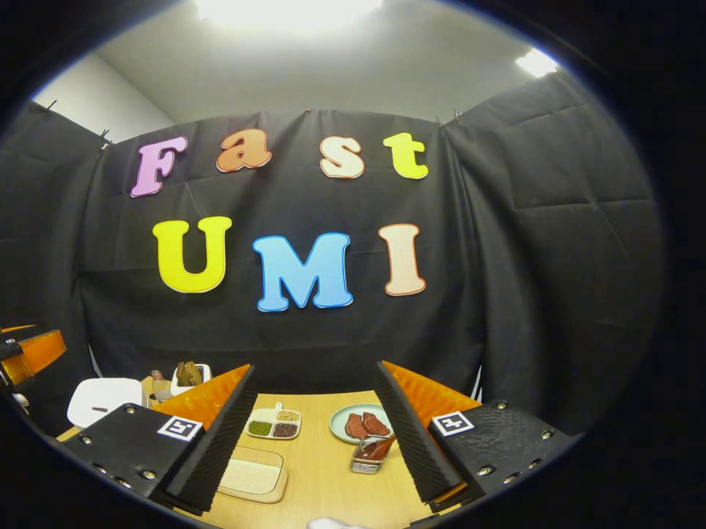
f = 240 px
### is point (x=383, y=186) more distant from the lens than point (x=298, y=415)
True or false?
True.

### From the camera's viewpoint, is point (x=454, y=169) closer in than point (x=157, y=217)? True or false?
False.

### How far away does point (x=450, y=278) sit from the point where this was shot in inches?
37.3 in.

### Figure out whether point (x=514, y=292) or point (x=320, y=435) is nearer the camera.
Point (x=320, y=435).

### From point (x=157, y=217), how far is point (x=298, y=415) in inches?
37.9 in.

